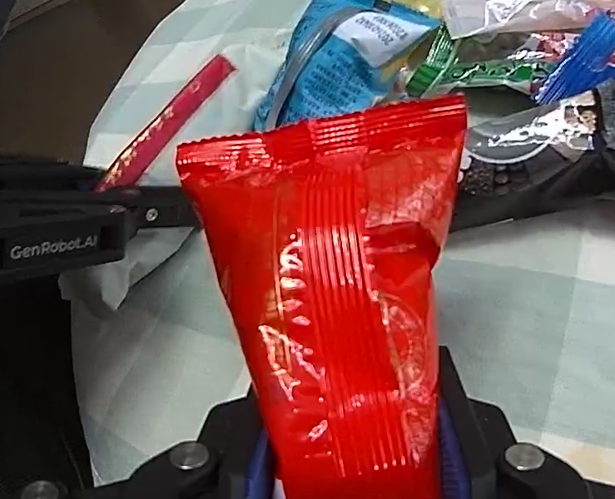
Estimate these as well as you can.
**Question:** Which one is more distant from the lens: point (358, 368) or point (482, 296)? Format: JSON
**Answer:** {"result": "point (482, 296)"}

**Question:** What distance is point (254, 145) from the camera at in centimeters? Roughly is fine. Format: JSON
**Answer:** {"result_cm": 10}

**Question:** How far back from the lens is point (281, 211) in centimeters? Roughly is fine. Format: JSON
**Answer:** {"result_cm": 9}

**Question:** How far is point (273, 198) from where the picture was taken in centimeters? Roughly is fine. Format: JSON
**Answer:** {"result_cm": 9}

